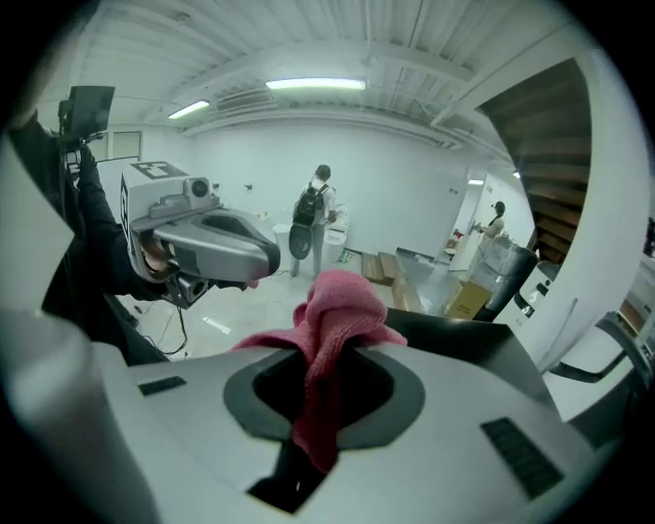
Find the distance between point <386, 284> and the camera. Give it in m. Format: JSON
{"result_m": 2.39}
So how far away from us is point <264, 281> in this picture? Give it in m. Format: JSON
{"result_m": 2.13}
Any idea how far point <218, 166> is from point <276, 321>? Give it in m. Format: JSON
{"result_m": 4.06}
Measure point <367, 226> to point <264, 281>, straight line. Give it in m. Format: JSON
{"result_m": 2.27}
